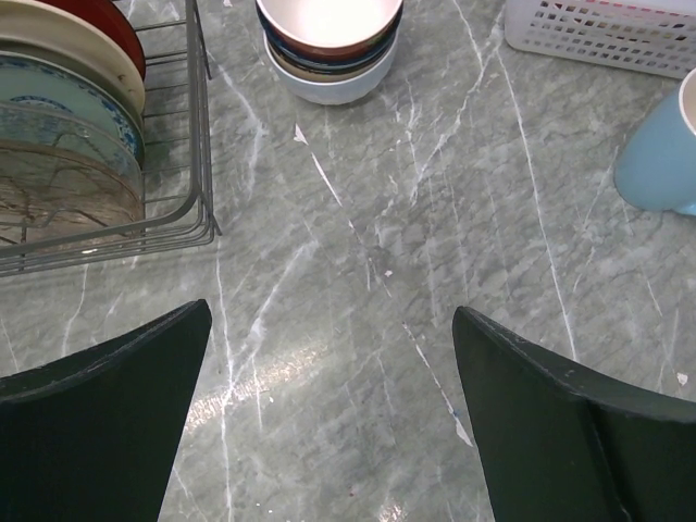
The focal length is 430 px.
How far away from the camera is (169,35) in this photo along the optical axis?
45.9 centimetres

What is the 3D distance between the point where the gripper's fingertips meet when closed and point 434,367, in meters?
0.219

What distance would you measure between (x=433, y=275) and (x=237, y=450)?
21.3 centimetres

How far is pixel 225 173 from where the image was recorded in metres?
0.405

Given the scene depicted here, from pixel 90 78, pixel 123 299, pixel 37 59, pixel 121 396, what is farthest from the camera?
pixel 123 299

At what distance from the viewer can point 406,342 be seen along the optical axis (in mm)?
350

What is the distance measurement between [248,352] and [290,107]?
0.241m

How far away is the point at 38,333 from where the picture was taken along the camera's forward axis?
1.211 feet

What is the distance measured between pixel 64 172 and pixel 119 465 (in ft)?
0.931

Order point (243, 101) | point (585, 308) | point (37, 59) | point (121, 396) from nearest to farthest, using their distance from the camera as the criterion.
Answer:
point (121, 396) < point (37, 59) < point (585, 308) < point (243, 101)

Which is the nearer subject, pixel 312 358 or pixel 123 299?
pixel 312 358

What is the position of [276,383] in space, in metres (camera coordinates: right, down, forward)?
(-0.057, 0.097, 0.346)

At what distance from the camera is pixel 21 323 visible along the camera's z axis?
1.222 ft

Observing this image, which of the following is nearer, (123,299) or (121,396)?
(121,396)

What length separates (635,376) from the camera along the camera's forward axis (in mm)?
332

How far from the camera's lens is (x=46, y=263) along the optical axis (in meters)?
0.380

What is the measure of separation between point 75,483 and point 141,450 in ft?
0.082

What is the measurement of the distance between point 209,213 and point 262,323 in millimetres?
101

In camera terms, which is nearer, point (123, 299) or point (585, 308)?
point (585, 308)

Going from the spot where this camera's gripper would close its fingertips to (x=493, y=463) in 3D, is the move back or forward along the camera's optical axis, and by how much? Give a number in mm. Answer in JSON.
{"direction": "back", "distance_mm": 41}

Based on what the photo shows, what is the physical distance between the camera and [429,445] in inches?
12.85

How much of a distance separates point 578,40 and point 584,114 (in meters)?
0.066

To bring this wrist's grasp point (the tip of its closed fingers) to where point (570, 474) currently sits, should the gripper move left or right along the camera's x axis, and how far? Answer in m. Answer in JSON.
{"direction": "right", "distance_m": 0.044}

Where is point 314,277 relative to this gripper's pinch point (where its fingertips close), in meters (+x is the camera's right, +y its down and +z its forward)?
(-0.022, -0.005, 0.221)

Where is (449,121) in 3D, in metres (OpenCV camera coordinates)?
(0.099, -0.137, 0.408)

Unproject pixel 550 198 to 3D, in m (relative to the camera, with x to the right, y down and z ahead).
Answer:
(0.183, -0.059, 0.380)

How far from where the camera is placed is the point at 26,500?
7.0 centimetres
